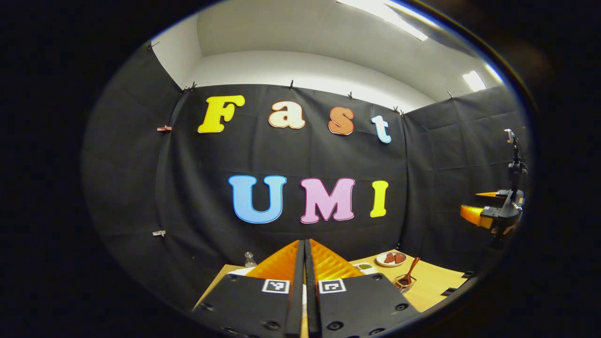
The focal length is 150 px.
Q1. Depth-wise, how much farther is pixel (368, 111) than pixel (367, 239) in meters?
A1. 0.148 m

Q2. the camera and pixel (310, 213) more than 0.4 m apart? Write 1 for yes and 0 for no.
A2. 1

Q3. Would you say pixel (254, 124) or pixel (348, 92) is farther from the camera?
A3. pixel (348, 92)

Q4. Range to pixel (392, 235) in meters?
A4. 0.941 m

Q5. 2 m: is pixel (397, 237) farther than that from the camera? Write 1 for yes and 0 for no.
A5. 0

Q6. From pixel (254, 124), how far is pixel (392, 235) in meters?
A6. 1.364 m

